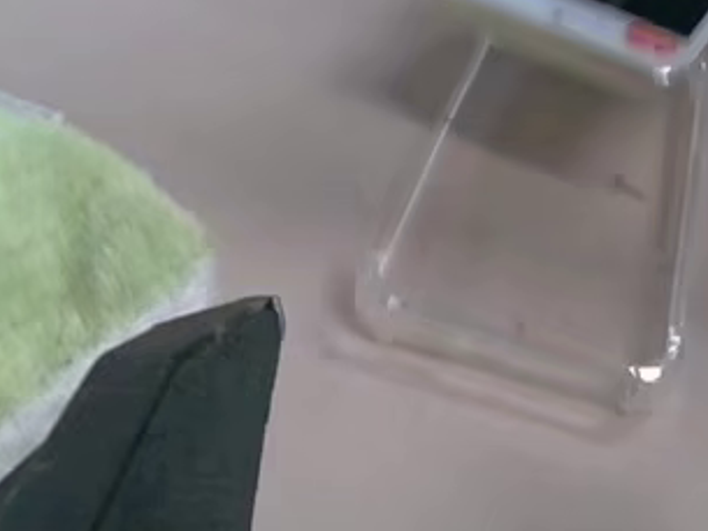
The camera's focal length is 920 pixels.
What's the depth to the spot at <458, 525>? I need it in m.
Roughly 0.13 meters from the viewpoint.
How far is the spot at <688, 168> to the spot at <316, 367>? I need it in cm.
Looks like 10 centimeters.
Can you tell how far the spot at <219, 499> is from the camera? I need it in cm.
8 centimeters or so.
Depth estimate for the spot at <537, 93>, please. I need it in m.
0.22 meters, roughly.
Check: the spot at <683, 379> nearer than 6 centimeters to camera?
no
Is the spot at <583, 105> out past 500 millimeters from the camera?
no
